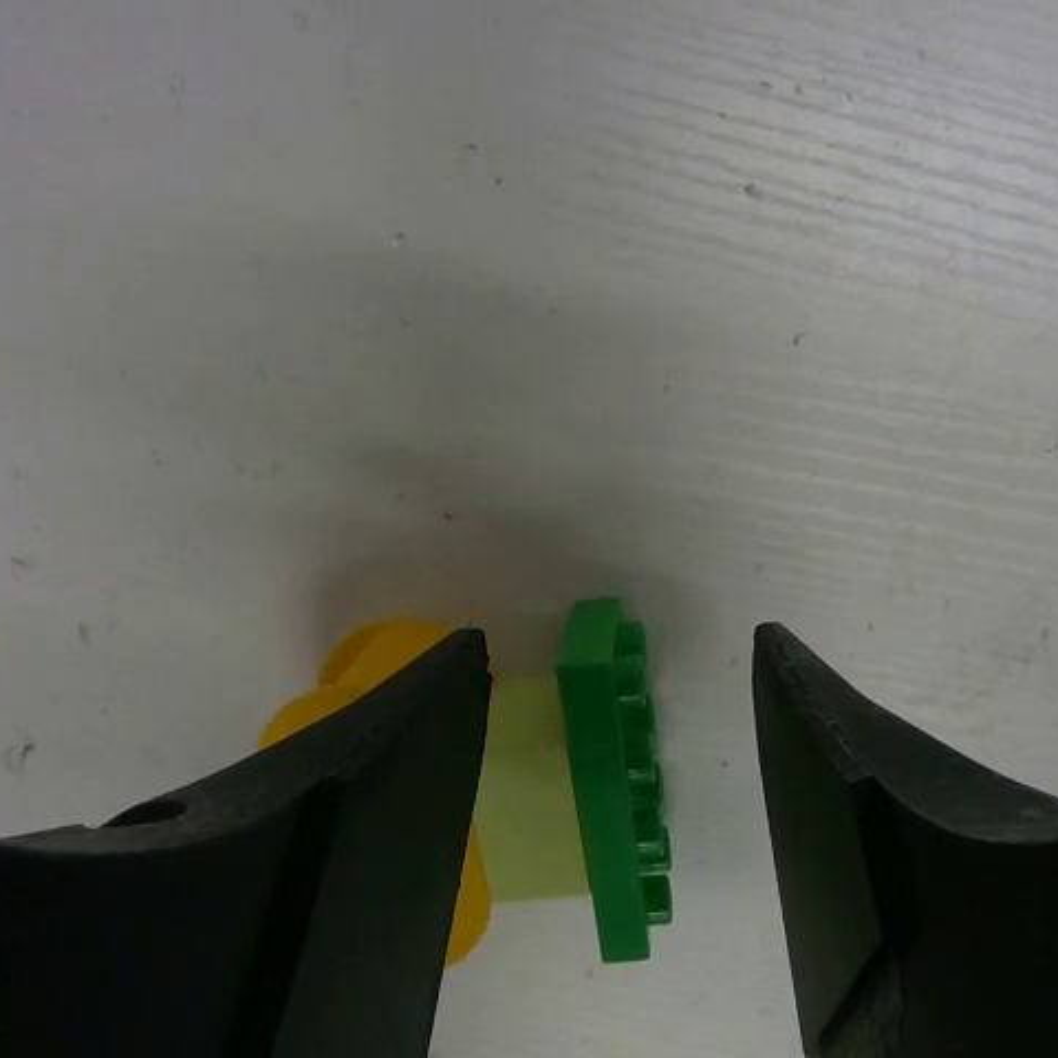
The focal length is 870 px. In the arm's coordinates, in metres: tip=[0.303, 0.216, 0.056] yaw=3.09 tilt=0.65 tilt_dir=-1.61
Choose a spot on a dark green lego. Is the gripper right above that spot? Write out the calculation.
Dark green lego: pixel (613, 783)
Spot straight below the gripper: (622, 629)
Gap right in the picture ≈ -0.002 m
Gap up in the picture ≈ -0.026 m
Picture right, in the arm's axes = (cos(yaw), sin(yaw)) = (cos(3.09), sin(3.09)) = (-0.999, 0.052)
Picture up, in the arm's axes = (-sin(yaw), cos(yaw)) = (-0.052, -0.999)
Move = gap right * picture right + gap up * picture up = -0.002 * (-0.999, 0.052) + (-0.026) * (-0.052, -0.999) = (0.003, 0.026) m
Target = tip + move = (0.303, 0.216) + (0.003, 0.026) = (0.306, 0.242) m
Length of the move = sqrt(0.003^2 + 0.026^2) = 0.026 m
Lined up (within 0.02 m)? 0.026 >= 0.02, so no
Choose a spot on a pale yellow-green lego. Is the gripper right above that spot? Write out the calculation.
Pale yellow-green lego: pixel (521, 794)
Spot straight below the gripper: (622, 629)
Gap right in the picture ≈ -0.019 m
Gap up in the picture ≈ -0.028 m
Picture right, in the arm's axes = (cos(yaw), sin(yaw)) = (cos(3.09), sin(3.09)) = (-0.999, 0.052)
Picture up, in the arm's axes = (-sin(yaw), cos(yaw)) = (-0.052, -0.999)
Move = gap right * picture right + gap up * picture up = -0.019 * (-0.999, 0.052) + (-0.028) * (-0.052, -0.999) = (0.020, 0.027) m
Target = tip + move = (0.303, 0.216) + (0.020, 0.027) = (0.323, 0.243) m
Length of the move = sqrt(0.020^2 + 0.027^2) = 0.034 m
Lined up (within 0.02 m)? 0.034 >= 0.02, so no
